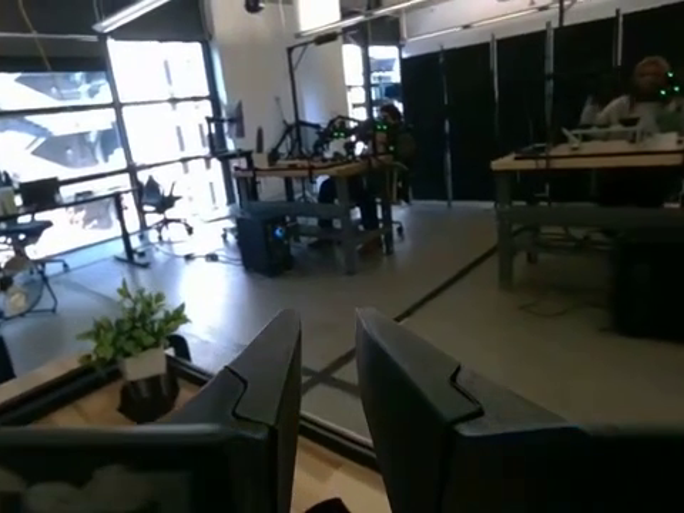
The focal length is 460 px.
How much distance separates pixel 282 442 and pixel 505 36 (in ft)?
17.161

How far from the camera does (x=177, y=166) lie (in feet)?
15.966

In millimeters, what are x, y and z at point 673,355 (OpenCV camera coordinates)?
(1515, 456, 2284)

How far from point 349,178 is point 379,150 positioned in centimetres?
41.7

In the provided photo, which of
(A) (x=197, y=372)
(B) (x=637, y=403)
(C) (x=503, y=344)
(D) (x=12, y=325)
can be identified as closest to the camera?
(A) (x=197, y=372)

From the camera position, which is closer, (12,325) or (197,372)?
(197,372)

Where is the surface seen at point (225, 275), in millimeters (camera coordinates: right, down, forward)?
(-1041, 171, 4070)

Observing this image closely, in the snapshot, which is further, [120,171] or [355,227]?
[120,171]

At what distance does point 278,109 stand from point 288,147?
834 mm

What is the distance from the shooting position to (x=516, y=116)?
4.734 m

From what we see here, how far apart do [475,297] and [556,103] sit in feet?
7.738

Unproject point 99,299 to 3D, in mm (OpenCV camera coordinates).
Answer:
(-2014, 361, 3660)

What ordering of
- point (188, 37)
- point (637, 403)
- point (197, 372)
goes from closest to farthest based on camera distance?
point (197, 372) → point (637, 403) → point (188, 37)

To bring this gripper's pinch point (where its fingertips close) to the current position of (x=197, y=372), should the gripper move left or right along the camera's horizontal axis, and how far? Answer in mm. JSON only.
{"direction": "left", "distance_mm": 238}

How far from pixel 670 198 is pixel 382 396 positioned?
10.181 feet

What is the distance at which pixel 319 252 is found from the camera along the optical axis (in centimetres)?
437.3

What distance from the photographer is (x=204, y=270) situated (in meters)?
4.278

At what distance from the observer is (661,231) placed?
240.9cm

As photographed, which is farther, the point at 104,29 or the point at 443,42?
the point at 443,42

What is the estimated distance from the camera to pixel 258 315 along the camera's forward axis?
10.414 feet

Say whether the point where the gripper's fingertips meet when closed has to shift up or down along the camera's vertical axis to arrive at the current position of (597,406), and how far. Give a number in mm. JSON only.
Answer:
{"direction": "down", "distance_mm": 590}

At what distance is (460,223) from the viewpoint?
4.852 m

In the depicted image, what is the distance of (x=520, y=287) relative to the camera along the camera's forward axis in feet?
10.414

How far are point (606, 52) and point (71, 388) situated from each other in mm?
4651

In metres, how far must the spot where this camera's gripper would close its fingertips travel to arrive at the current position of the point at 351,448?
0.494

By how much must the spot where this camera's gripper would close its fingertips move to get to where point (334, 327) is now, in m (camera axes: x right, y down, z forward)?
(-0.055, 0.417, 2.780)

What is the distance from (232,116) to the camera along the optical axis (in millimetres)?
4777
